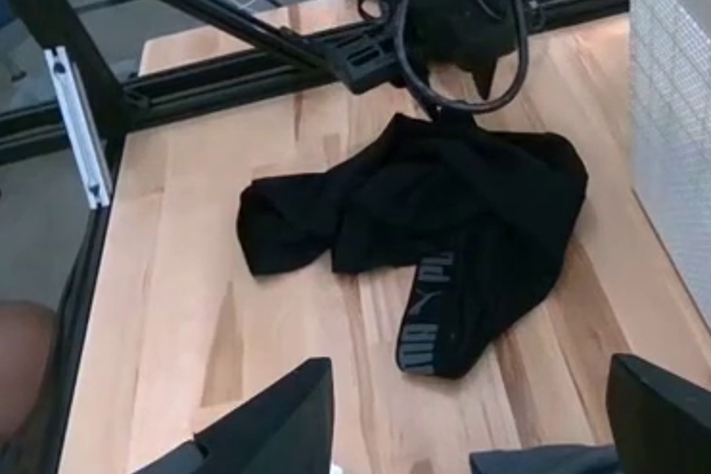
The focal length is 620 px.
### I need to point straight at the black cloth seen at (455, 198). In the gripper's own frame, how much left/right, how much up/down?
Right: 13mm, then down: 57mm.

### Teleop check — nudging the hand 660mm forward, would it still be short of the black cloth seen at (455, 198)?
No.

